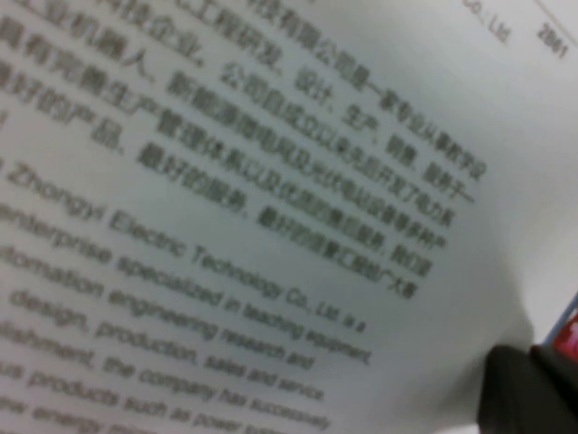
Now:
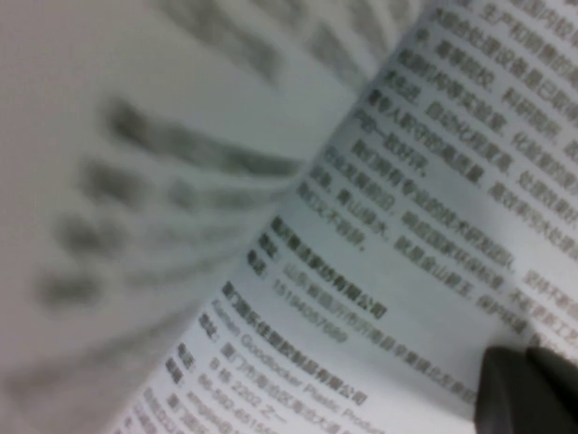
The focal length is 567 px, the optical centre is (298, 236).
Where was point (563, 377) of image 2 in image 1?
on the gripper
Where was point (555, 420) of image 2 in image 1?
on the gripper
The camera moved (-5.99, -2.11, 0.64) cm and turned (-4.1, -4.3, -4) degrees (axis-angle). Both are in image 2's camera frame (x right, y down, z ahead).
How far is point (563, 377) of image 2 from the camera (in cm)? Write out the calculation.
Same point in image 1: it moves with the camera, so can't triangulate
Estimated depth ~ 9.9 cm
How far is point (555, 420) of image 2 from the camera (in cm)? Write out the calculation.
Same point in image 1: it moves with the camera, so can't triangulate
Estimated depth ~ 8.5 cm
